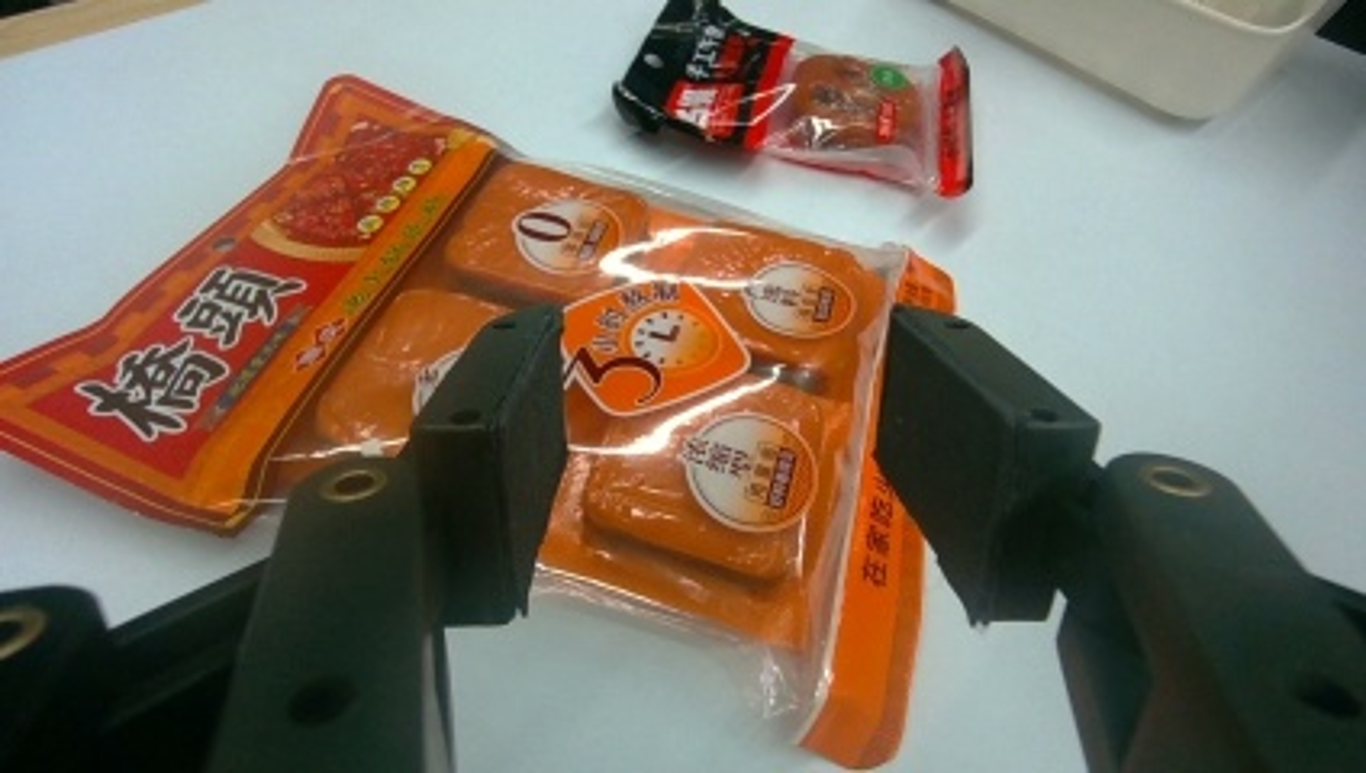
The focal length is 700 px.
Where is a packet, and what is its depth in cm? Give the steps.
Pixel: (726, 82)
Endpoints: (638, 53), (968, 126)
Size in the image = sqrt((968 - 638)^2 + (126 - 53)^2) = 338 px
Real size: about 15.1 cm
Depth = focal length * real size / size in the image = 700 * 15.1 / 338 = 31.3 cm
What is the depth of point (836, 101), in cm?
29.9
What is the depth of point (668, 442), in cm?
18.9
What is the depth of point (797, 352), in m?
0.215
